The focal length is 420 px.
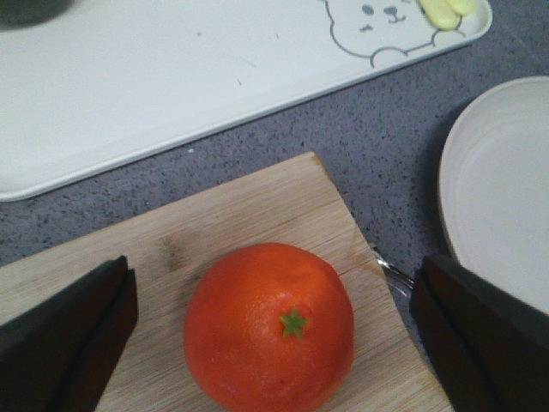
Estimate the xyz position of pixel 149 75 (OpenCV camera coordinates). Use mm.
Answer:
(-80, -72, 271)

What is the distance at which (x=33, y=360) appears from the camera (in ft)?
0.22

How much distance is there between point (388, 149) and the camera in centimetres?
27.7

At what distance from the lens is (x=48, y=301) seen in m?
0.08

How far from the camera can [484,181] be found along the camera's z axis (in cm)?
27.6

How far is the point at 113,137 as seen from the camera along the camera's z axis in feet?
0.82

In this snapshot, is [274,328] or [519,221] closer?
[274,328]

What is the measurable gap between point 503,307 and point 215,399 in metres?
0.12

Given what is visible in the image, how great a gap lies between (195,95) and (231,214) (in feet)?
0.29

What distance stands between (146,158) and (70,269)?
76 mm

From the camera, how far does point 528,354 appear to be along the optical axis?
0.219 ft

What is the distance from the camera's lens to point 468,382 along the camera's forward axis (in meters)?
0.08

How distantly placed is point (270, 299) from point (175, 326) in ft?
0.22

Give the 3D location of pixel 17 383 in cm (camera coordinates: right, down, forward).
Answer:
(-3.9, 3.0, 6.4)

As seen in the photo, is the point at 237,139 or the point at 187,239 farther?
the point at 237,139

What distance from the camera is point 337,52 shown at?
29.9cm

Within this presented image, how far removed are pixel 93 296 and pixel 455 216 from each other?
224 millimetres

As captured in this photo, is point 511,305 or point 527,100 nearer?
point 511,305

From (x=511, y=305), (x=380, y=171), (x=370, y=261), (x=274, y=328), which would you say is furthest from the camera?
(x=380, y=171)

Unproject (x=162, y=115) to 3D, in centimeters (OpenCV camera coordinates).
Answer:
(-6.9, -4.4, 25.9)

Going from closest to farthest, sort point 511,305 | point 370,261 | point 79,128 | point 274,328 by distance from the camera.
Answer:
point 511,305, point 274,328, point 370,261, point 79,128

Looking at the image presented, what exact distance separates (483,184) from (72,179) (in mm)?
248

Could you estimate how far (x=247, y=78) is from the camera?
0.916 ft
